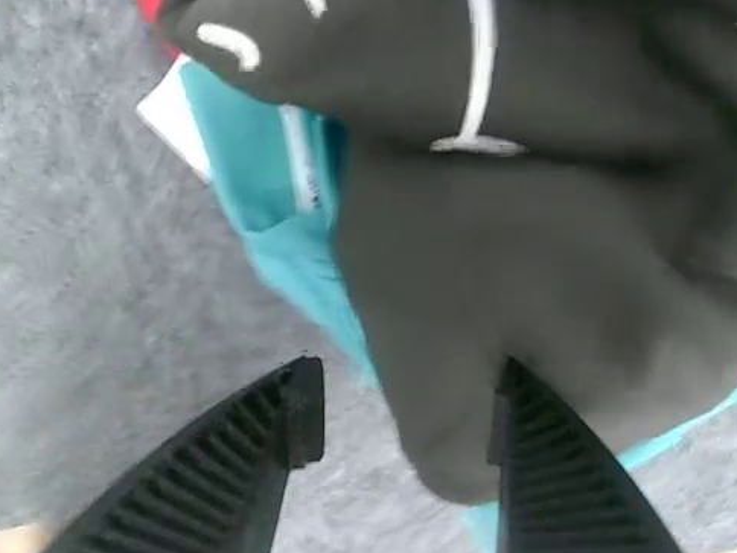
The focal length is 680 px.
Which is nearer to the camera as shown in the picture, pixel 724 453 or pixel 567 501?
pixel 567 501

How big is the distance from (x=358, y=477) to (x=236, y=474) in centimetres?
13.8

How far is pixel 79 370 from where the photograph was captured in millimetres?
213

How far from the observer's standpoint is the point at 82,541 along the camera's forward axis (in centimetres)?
8.4

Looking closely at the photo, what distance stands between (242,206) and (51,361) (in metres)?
0.09

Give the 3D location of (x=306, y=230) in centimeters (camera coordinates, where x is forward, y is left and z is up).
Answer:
(16.1, 1.5, 1.1)

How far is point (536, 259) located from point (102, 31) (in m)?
0.13

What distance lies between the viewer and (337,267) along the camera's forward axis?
6.25 inches

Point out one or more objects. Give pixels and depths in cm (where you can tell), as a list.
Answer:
- black shirt (555, 130)
- teal shirt (267, 160): 16.0 cm

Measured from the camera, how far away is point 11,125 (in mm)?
190

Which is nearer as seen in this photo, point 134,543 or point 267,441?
point 134,543

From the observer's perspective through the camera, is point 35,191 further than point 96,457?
No

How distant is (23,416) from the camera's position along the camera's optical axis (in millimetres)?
215

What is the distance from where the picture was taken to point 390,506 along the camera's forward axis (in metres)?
0.24

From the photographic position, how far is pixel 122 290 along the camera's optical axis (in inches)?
8.16

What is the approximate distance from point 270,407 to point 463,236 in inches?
2.19

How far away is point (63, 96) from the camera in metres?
0.19

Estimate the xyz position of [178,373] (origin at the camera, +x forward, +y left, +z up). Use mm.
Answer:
(217, 60, -31)
